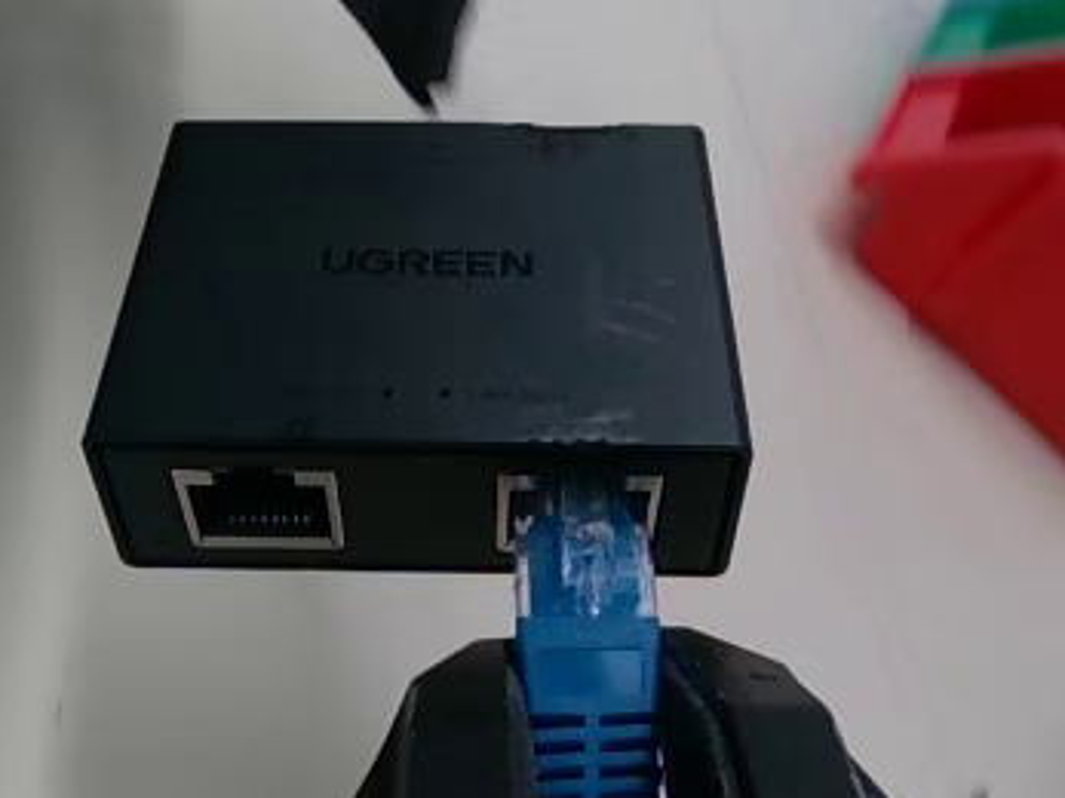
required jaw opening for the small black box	5.8 cm
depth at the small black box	11.4 cm
